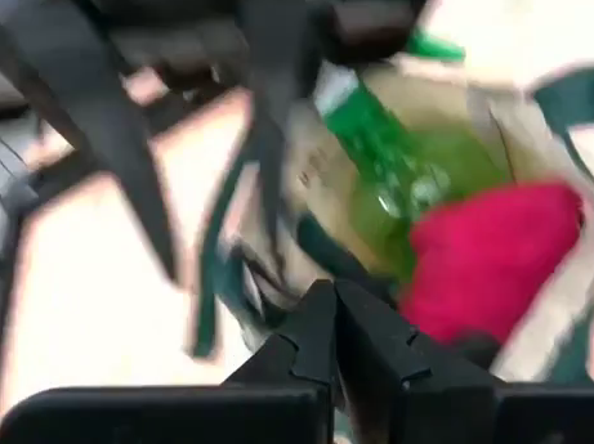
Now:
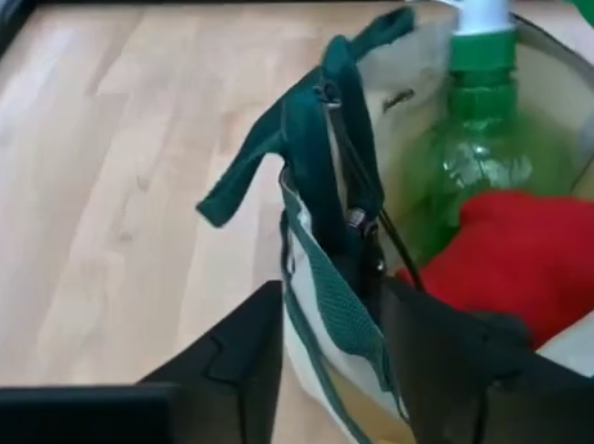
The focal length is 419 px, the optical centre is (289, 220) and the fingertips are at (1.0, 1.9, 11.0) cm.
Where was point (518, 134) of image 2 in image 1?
[420, 151]
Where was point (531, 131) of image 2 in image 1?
[430, 143]
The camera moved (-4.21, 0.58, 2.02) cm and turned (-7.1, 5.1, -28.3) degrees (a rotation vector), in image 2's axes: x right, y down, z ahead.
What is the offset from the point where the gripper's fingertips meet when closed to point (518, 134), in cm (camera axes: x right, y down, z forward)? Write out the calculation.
Same point in image 1: (420, 151)
Lens distortion: small
With the camera's turn undone = (420, 151) rotated by (7.1, -5.1, 28.3) degrees = (413, 163)
Shift in x = 413 - 518 = -105 px
Pixels from centre = 413 - 289 = 124 px
Depth = (focal length * move right - pixels from centre * move ahead) / shift = (419 * (-4.21) - 124 * 2.02) / (-105) = (-1763.99 - 250.48) / (-105) = -2014.47 / (-105) = 19.2 cm
Right of the camera ≈ 10.7 cm
Down from the camera ≈ -4.0 cm
From the fingertips = (right, down, depth) - fingertips = (10.7, -4.0, 19.2) - (1.0, 1.9, 11.0) = (9.7, -5.9, 8.2) cm
Between the fingers? no
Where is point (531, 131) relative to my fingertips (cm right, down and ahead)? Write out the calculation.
Same point in image 1: (430, 143)
Lens distortion: small
With the camera's turn undone = (430, 143) rotated by (7.1, -5.1, 28.3) degrees = (425, 161)
Shift in x = 425 - 531 = -106 px
Pixels from centre = 425 - 289 = 136 px
Depth = (focal length * move right - pixels from centre * move ahead) / shift = (419 * (-4.21) - 136 * 2.02) / (-106) = (-1763.99 - 274.72) / (-106) = -2038.71 / (-106) = 19.2 cm
Right of the camera = (x - centre x) * depth / focal length = (531 - 289) * 19.2 / 419 = 11.1 cm
Down from the camera = (y - centre y) * depth / focal length = (131 - 220) * 19.2 / 419 = -4.1 cm
From the fingertips = (right, down, depth) - fingertips = (11.1, -4.1, 19.2) - (1.0, 1.9, 11.0) = (10.1, -6.0, 8.2) cm
Between the fingers? no
